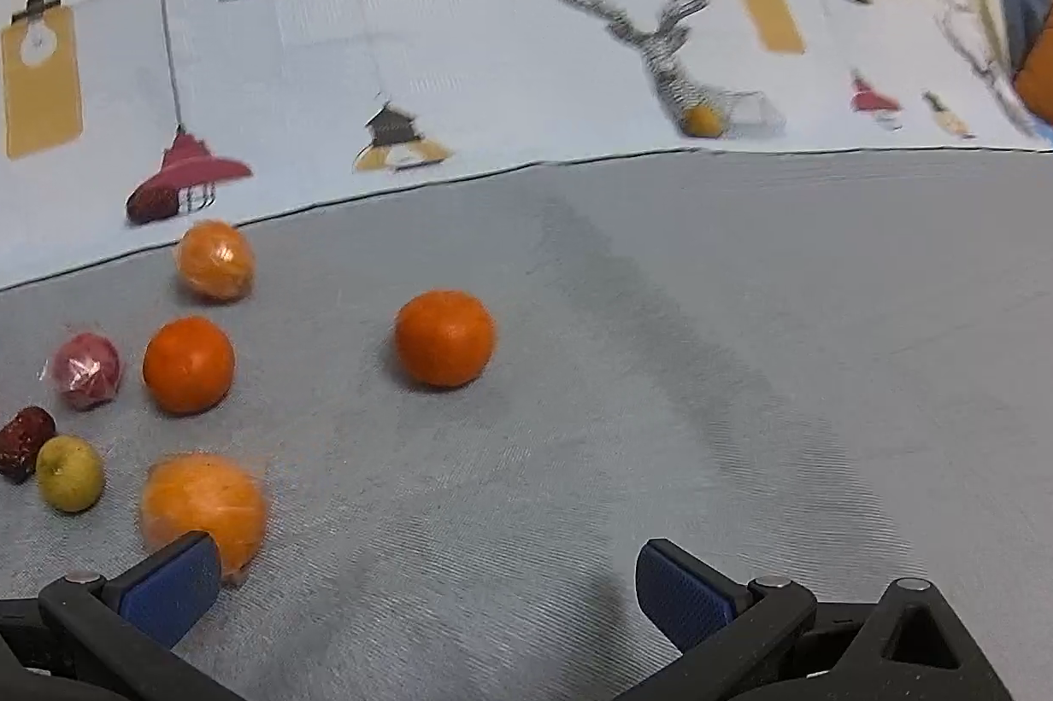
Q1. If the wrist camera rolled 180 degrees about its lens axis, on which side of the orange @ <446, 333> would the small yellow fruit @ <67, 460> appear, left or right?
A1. right

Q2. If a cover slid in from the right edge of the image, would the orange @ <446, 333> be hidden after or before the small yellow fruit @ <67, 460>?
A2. before

